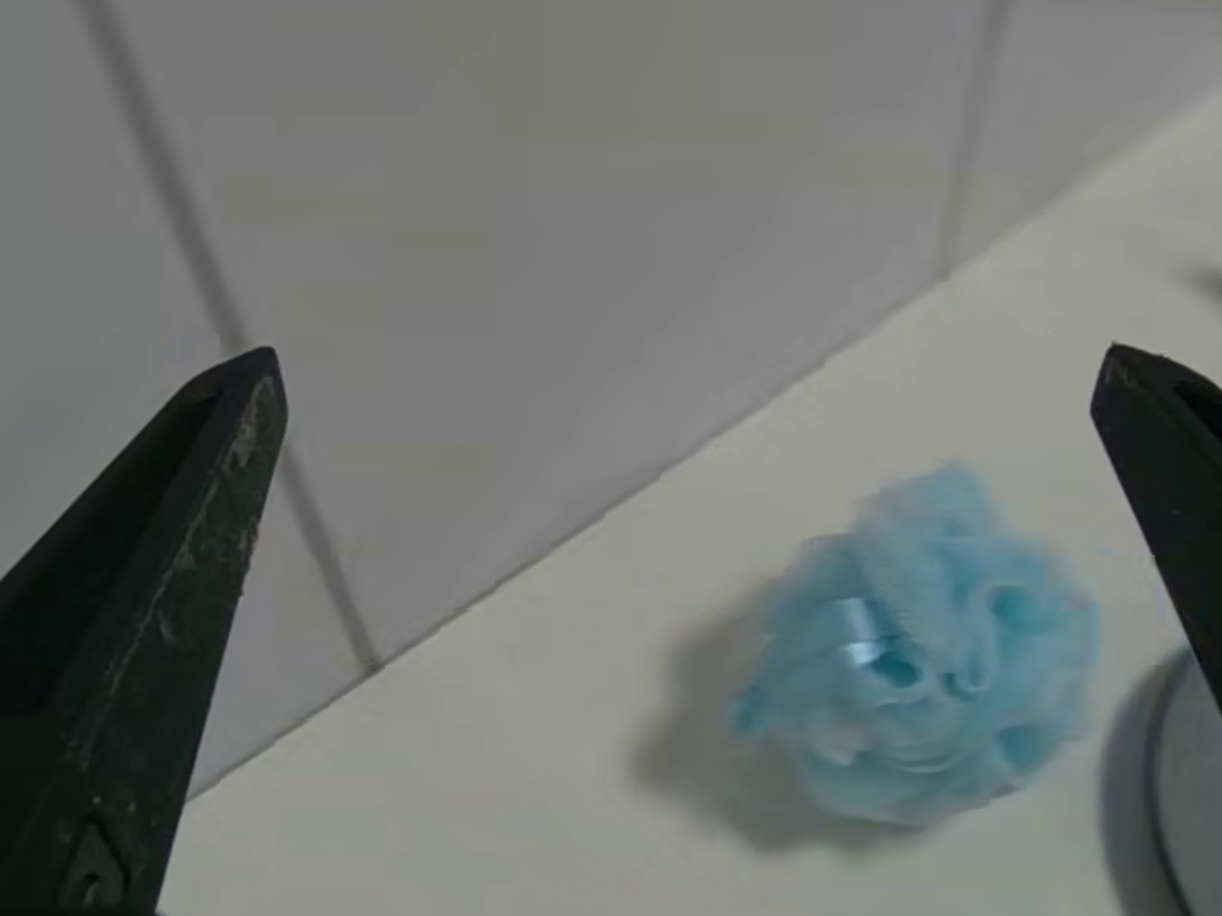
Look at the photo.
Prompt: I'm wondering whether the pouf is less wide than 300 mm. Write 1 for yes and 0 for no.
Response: 1

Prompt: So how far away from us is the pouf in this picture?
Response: 391 mm

